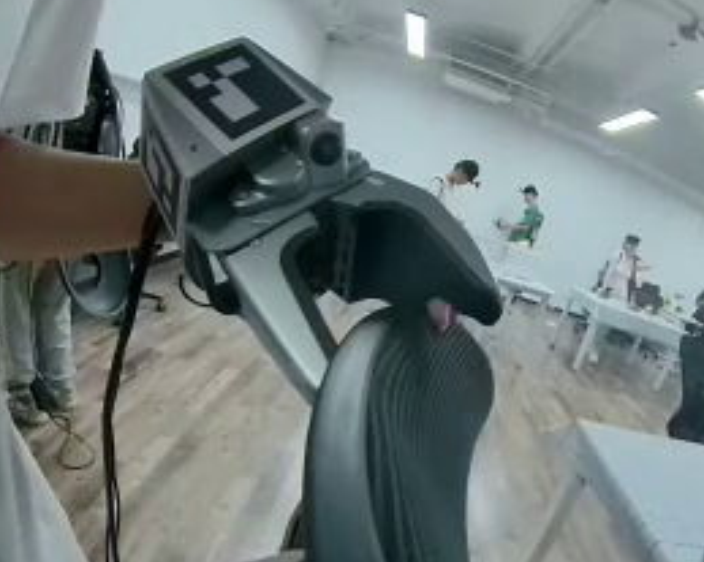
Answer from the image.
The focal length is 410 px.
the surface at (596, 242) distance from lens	494.5 centimetres
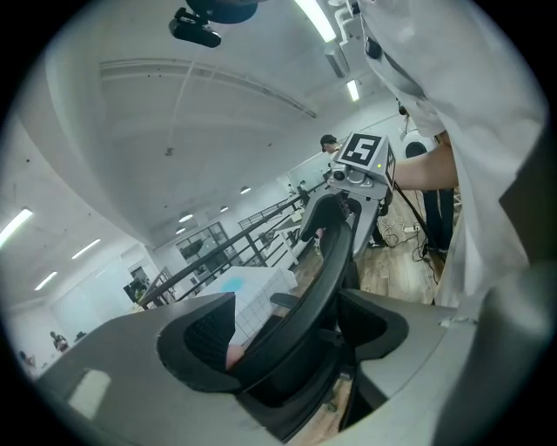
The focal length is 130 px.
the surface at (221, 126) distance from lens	255.5 centimetres
